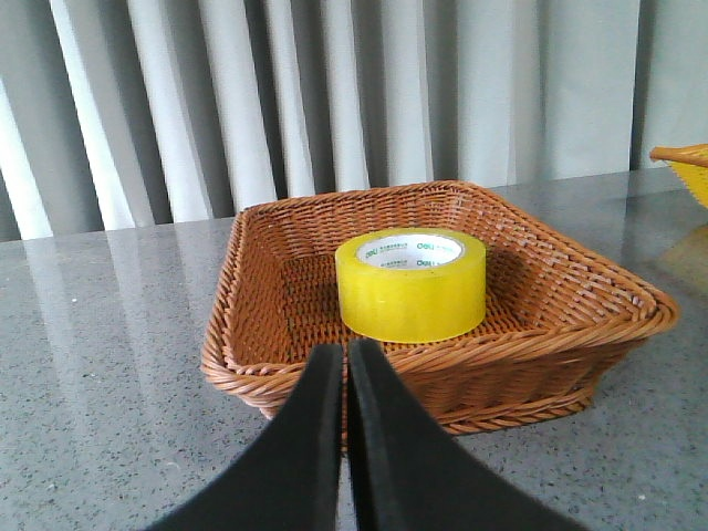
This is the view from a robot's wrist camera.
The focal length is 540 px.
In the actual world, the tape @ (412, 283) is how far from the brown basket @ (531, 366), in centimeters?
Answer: 11.0 centimeters
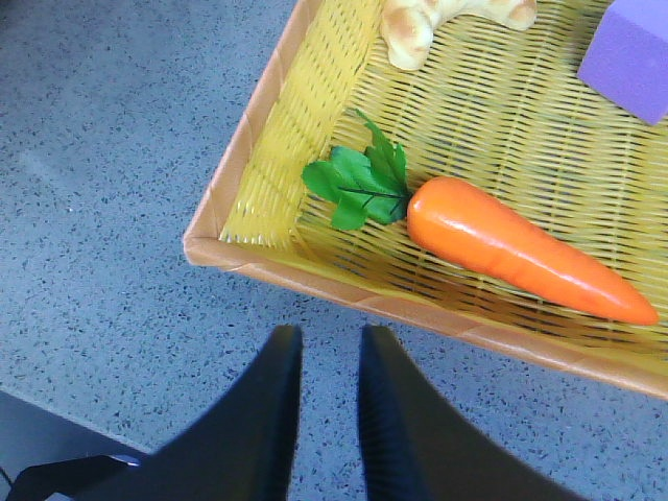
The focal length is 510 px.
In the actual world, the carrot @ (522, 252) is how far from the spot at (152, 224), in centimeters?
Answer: 21.3 centimeters
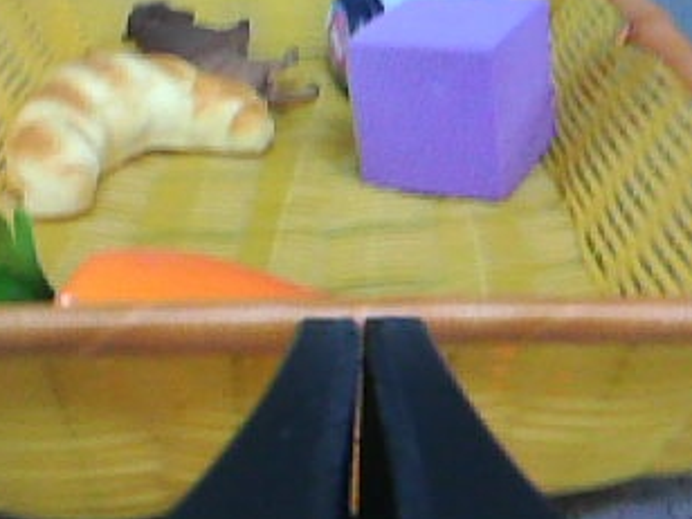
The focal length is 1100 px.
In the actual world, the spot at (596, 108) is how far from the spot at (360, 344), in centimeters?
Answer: 32.5 centimeters
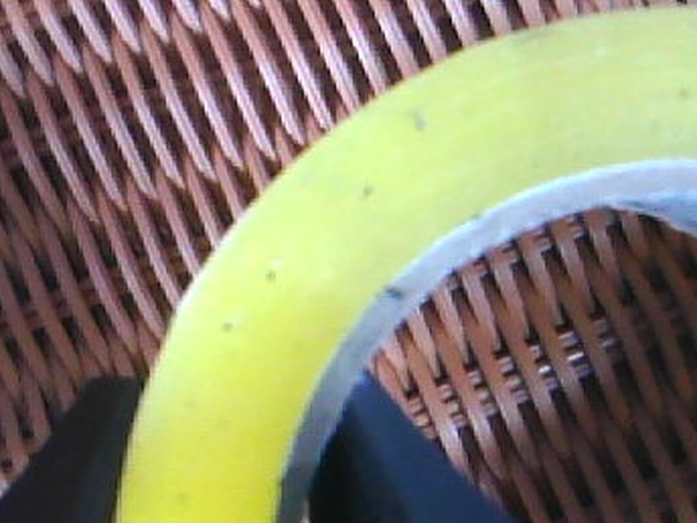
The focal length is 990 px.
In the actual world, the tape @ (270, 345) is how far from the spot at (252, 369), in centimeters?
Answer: 0.3 centimeters
